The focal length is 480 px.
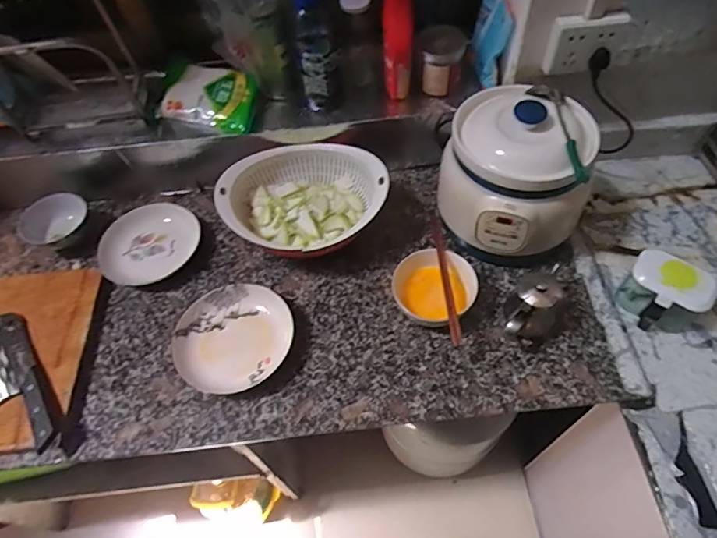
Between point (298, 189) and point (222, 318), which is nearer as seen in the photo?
point (222, 318)

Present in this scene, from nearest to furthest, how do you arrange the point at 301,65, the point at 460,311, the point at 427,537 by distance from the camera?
the point at 460,311 → the point at 301,65 → the point at 427,537

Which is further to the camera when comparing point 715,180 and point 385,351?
point 715,180

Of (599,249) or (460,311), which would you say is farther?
(599,249)

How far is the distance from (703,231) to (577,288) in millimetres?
277

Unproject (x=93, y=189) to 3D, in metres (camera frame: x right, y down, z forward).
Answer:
(-0.504, -0.151, 0.939)

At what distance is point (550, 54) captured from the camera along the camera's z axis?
73.2cm

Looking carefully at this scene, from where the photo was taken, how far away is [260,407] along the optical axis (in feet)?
2.296

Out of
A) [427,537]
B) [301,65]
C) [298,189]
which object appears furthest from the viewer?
[427,537]

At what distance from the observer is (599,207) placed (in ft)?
2.857

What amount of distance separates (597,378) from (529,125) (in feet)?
1.247

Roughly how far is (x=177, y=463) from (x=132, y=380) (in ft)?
1.220

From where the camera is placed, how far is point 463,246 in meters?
0.834

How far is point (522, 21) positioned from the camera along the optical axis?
720mm

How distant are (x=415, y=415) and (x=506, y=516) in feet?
2.427

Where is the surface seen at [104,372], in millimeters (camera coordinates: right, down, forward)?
(-382, 155, 741)

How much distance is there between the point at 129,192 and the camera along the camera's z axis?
982 millimetres

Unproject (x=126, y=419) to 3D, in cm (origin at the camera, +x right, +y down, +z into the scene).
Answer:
(-33.1, 21.5, 70.5)

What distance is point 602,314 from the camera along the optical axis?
2.442 feet

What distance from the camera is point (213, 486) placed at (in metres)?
1.035

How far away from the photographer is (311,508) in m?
1.294

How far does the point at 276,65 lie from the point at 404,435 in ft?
2.501

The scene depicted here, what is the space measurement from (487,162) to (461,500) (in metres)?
0.947
